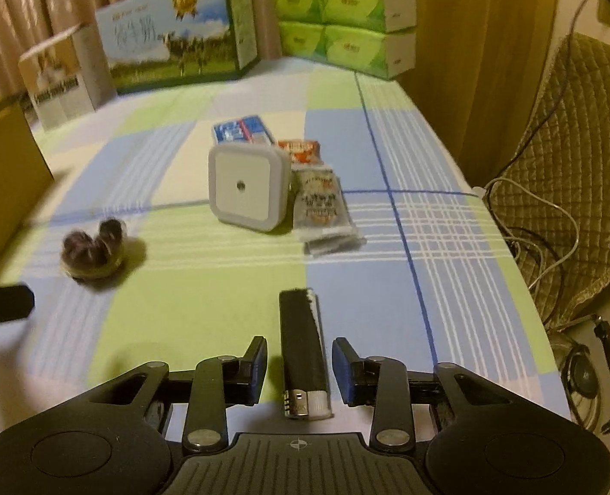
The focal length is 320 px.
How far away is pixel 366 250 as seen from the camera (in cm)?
23.6

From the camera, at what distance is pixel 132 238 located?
0.843 feet

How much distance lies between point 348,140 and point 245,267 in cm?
19.4

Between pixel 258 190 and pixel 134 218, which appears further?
pixel 134 218

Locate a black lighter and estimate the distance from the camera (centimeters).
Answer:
[303,349], 17.7 centimeters

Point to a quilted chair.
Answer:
[575, 163]

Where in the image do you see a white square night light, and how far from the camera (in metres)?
[247,187], 0.239 metres

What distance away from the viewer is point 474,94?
638mm

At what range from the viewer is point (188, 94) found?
1.561ft

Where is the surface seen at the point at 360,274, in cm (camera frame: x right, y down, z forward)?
(3.9, 1.9, 22.1)

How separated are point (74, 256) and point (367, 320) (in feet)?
0.716

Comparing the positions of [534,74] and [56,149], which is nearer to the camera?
[56,149]

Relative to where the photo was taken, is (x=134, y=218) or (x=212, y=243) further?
(x=134, y=218)

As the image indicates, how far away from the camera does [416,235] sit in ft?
0.800

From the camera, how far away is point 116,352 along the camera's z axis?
184 millimetres

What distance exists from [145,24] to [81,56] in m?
0.146

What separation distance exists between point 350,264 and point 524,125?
2.681 ft

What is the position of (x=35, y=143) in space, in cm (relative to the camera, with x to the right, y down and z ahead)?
(-35.3, -14.6, 29.8)

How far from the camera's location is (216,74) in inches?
19.17

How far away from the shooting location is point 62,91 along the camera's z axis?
44.2 centimetres
